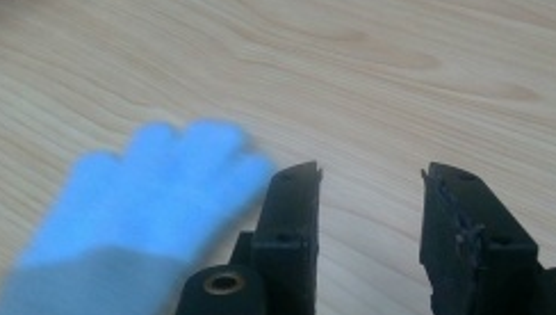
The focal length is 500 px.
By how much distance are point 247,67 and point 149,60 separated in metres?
0.054

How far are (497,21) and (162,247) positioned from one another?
0.204 meters

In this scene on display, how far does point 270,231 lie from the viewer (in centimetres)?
7.2

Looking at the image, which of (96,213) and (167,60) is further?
(167,60)

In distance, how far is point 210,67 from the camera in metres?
0.264

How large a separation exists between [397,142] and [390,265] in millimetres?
60

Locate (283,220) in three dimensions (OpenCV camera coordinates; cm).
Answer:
(0.1, 0.9, 7.4)

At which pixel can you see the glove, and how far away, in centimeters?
[135, 220], 19.3 centimeters

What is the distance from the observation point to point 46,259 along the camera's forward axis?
19.0 cm

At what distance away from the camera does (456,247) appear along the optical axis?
0.255 ft

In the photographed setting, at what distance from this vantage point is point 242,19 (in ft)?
0.941

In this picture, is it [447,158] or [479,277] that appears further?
[447,158]

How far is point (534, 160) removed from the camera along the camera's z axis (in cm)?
19.9

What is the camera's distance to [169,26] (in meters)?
0.291

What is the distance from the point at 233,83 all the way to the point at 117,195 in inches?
3.29

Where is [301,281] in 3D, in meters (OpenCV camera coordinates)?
(0.003, 0.018, 0.069)

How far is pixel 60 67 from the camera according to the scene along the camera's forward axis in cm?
27.9

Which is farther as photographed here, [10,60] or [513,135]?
[10,60]
